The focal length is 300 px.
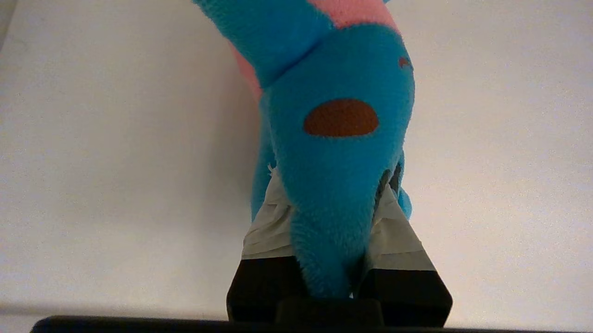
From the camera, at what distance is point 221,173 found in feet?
0.57

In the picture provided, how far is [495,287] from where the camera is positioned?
215 millimetres

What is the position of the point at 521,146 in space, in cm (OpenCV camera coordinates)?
(17.6, -1.9, 23.5)

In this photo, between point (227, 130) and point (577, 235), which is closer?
point (227, 130)

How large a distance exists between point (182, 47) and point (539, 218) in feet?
0.93

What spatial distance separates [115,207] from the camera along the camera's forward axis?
15.8cm

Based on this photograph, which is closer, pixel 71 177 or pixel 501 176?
pixel 71 177

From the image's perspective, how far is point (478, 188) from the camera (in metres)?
0.22

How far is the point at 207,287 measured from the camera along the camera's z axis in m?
0.17

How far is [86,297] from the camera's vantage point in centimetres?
15.1

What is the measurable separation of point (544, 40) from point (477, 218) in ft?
0.57

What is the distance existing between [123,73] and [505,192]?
0.27 m

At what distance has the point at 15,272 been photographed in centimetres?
14.5

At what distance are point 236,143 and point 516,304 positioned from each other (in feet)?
0.76

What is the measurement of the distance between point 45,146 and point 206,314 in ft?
0.40

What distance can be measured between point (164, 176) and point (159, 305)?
0.07m

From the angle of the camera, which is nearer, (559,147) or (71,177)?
(71,177)

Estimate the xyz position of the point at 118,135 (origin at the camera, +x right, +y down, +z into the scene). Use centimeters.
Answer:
(-9.8, -1.9, 16.3)

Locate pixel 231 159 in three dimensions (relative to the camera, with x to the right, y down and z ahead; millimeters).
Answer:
(-39, -7, 177)

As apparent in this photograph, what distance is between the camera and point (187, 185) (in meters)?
0.17

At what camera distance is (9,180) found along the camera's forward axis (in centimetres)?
14.8
